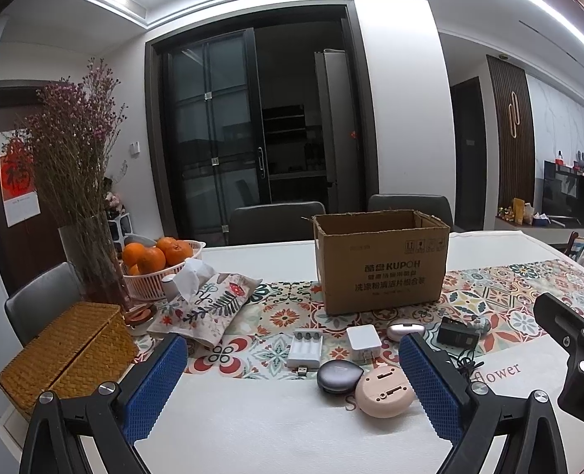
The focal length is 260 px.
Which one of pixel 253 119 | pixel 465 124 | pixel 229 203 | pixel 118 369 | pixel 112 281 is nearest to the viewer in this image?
pixel 118 369

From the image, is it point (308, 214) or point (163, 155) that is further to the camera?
point (163, 155)

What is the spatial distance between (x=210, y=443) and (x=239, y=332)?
0.219m

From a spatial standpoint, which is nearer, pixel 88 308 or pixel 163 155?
pixel 88 308

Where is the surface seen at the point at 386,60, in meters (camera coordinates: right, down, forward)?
(0.606, -1.177, 1.295)

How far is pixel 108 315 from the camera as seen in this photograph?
315mm

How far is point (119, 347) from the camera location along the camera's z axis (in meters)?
0.317

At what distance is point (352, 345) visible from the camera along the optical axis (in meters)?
0.327

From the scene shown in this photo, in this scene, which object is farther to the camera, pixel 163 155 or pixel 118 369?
pixel 163 155

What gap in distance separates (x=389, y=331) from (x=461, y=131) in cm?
372.7

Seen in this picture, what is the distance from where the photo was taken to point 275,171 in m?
3.285

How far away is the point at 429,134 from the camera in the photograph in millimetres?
1427

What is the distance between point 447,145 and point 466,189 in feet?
6.662

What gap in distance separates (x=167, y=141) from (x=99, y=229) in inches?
60.82

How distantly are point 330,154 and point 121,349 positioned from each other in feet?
5.679

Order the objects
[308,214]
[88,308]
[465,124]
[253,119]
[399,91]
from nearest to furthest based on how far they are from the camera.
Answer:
[88,308] < [308,214] < [399,91] < [253,119] < [465,124]

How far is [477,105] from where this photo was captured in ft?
7.299

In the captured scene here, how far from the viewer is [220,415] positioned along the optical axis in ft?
0.819

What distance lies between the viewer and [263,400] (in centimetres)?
27.1

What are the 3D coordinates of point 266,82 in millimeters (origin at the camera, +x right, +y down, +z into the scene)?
(-290, -1784, 2549)

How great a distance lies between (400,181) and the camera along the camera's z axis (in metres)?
1.547

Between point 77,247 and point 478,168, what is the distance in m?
3.650

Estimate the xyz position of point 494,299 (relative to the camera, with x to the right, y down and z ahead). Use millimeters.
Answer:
(418, 117, 393)
